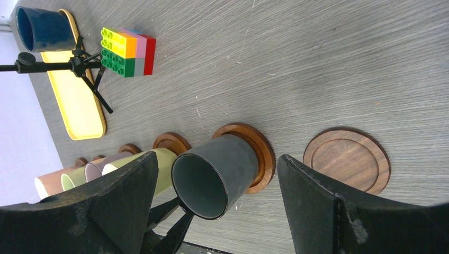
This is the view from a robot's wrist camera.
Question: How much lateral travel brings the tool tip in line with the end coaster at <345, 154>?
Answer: right 14.3 centimeters

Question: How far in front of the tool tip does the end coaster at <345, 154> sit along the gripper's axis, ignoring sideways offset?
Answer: 6.1 centimeters

